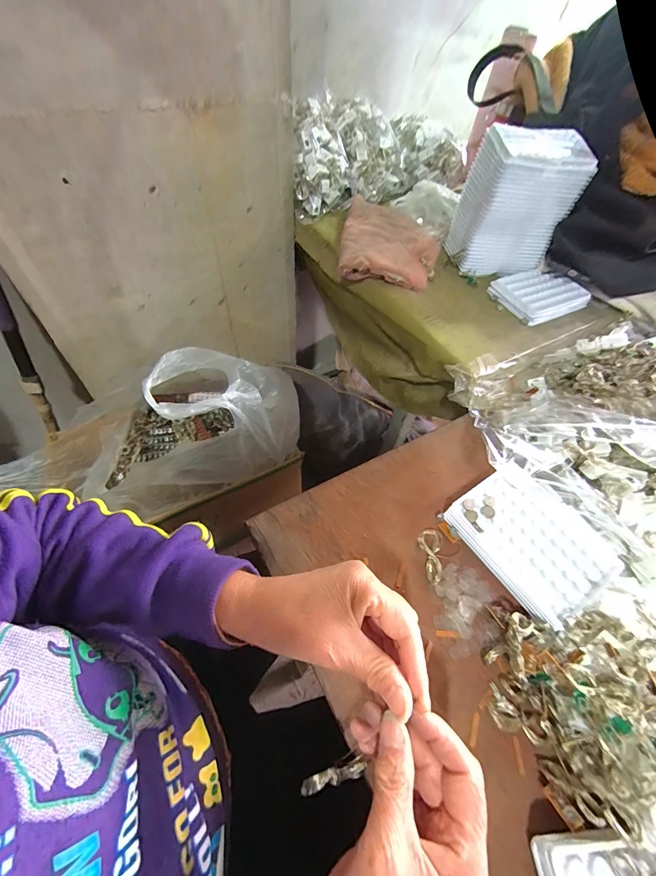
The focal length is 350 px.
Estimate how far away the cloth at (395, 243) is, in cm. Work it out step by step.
Opposite edges: (341, 233), (435, 264)
True size: about 16.0 cm
Size in the image = sqrt((435 - 341)^2 + (264 - 233)^2) = 99 px
Depth = focal length * true size / size in the image = 350 * 16.0 / 99 = 56.6 cm
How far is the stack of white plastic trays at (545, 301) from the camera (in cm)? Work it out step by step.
Opposite edges: (487, 287), (591, 299)
True size: about 15.6 cm
Size in the image = sqrt((591 - 487)^2 + (299 - 287)^2) = 105 px
Depth = focal length * true size / size in the image = 350 * 15.6 / 105 = 52.0 cm
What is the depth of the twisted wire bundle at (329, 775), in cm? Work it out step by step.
Opposite edges: (301, 795), (367, 760)
True size: about 4.6 cm
Size in the image = sqrt((367 - 301)^2 + (795 - 760)^2) = 75 px
Depth = focal length * true size / size in the image = 350 * 4.6 / 75 = 21.5 cm
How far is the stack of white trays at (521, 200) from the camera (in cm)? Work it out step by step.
Opposite edges: (551, 129), (487, 276)
True size: about 23.9 cm
Size in the image = sqrt((551 - 487)^2 + (276 - 129)^2) = 160 px
Depth = focal length * true size / size in the image = 350 * 23.9 / 160 = 52.3 cm
